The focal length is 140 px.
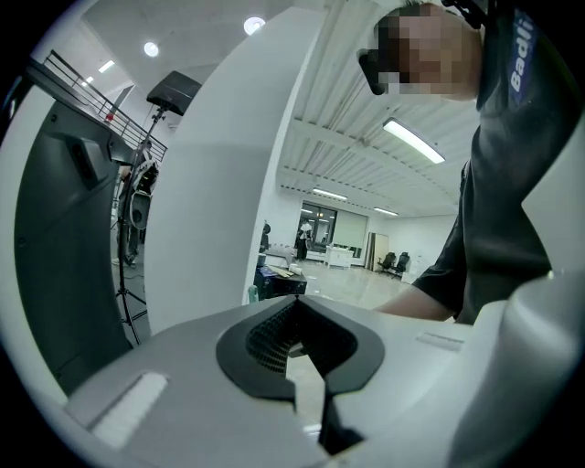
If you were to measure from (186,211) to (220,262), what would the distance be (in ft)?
0.38

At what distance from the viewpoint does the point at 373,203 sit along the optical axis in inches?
169.44

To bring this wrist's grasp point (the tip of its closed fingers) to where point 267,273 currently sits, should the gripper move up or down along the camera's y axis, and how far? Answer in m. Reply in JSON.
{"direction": "down", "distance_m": 0.224}

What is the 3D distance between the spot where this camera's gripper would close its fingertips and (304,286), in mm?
785

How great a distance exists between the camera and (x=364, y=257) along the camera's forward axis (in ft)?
15.45

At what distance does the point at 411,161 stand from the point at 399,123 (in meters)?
1.38

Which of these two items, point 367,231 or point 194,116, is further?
point 367,231

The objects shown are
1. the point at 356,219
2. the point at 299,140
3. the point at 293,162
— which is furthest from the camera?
the point at 356,219

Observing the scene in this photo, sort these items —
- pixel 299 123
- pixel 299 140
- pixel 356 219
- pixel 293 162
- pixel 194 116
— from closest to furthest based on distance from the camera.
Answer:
pixel 194 116 → pixel 299 123 → pixel 299 140 → pixel 293 162 → pixel 356 219

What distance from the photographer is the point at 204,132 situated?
22.0 centimetres

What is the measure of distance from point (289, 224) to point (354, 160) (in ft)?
9.59

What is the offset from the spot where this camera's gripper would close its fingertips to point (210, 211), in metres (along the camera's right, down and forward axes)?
(-0.161, -0.084, 0.118)

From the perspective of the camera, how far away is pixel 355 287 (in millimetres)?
2976

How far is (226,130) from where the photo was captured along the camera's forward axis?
0.23 metres

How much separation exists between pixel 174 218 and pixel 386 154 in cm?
300.8

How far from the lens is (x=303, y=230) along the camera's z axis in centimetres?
466.6

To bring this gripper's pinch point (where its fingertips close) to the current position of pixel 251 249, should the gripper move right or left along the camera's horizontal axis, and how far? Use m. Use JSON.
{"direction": "left", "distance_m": 0.089}

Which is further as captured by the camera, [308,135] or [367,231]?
[367,231]

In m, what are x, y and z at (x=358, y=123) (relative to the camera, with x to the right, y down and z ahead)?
(0.965, -1.575, 1.670)

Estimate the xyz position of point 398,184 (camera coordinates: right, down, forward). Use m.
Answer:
(2.600, -1.115, 2.905)

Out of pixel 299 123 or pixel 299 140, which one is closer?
pixel 299 123

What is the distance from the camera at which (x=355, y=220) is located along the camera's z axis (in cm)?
457.0

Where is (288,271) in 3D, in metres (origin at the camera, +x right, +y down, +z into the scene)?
(-0.042, 0.298, 0.941)

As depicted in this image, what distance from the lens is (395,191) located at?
3327mm

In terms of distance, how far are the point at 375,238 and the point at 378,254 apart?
636mm

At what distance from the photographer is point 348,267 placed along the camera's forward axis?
4.58m

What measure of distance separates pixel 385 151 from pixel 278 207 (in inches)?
139.73
